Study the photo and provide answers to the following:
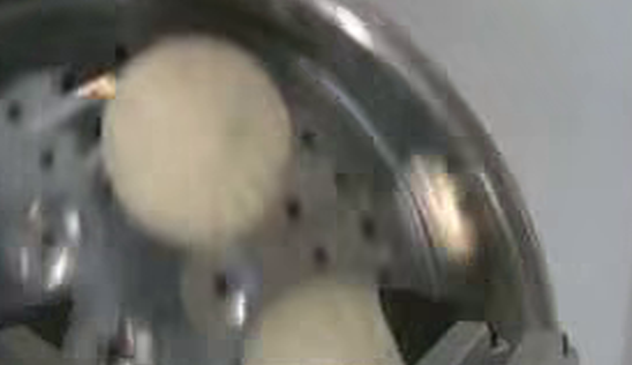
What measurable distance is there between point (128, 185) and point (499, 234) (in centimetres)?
13.3

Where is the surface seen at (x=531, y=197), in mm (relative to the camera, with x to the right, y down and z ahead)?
(136, 9, 520)

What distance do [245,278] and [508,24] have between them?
11.66 inches

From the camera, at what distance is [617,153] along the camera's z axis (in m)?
0.54

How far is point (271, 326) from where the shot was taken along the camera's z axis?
0.970 ft

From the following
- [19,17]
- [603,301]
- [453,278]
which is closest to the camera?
[19,17]

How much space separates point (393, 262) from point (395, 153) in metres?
0.05

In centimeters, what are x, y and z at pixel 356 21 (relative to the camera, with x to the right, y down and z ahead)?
(1.3, -5.5, 26.1)

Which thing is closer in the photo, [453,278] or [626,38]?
[453,278]

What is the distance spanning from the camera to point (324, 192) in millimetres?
325

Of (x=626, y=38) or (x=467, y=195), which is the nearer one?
(x=467, y=195)

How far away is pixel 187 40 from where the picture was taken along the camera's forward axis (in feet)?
0.95

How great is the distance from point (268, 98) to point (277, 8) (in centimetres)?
3.4

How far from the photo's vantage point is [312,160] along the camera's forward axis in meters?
0.32

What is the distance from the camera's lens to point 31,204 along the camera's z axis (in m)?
0.29

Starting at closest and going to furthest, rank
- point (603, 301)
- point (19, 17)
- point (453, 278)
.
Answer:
1. point (19, 17)
2. point (453, 278)
3. point (603, 301)

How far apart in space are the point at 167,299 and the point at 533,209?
295 millimetres

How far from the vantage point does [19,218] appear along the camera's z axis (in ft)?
0.94

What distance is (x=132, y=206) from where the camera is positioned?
277 mm

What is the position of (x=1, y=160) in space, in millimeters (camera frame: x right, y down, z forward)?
(-124, -8, 286)

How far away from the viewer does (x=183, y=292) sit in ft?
1.00

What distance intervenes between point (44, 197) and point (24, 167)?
15mm

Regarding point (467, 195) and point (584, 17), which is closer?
point (467, 195)
